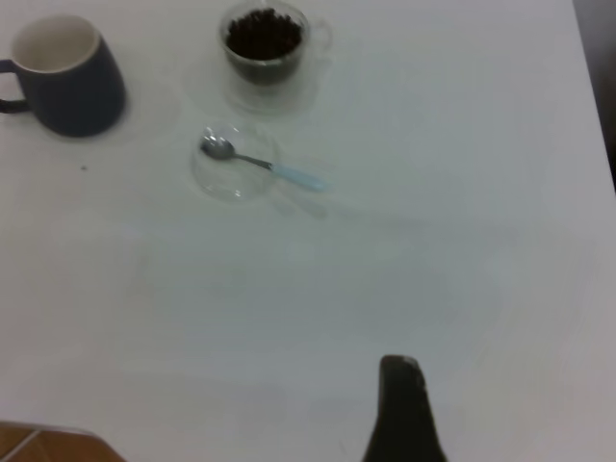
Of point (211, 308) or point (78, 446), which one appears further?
point (211, 308)

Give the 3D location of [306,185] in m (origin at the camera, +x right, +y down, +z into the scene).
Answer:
(0.003, -0.049, 0.560)

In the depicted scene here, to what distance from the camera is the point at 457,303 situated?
1.640 feet

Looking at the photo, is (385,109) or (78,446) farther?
(385,109)

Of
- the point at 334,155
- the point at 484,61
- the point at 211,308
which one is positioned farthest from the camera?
the point at 484,61

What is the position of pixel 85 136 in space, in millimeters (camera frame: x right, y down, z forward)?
(-212, -98, 576)

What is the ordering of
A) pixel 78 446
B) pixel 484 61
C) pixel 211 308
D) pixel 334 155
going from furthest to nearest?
pixel 484 61 → pixel 334 155 → pixel 211 308 → pixel 78 446

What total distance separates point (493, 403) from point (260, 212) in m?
0.256

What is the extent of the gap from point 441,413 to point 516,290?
0.130 metres

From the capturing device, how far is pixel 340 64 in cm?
64.0

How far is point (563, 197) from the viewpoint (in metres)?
0.556

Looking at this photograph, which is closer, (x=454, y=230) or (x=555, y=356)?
(x=555, y=356)

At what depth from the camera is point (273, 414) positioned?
0.451 m

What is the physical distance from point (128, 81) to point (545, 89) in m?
0.441

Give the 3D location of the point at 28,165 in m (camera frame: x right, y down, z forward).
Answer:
(-0.263, -0.069, 0.567)

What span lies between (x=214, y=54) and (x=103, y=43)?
0.450 ft

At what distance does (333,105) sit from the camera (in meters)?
0.611

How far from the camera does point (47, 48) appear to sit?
546 mm

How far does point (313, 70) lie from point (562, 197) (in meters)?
0.285

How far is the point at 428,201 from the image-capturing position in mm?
552

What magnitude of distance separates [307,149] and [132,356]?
0.256 meters

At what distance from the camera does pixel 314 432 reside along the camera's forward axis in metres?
0.445

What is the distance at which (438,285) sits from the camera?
50.8cm
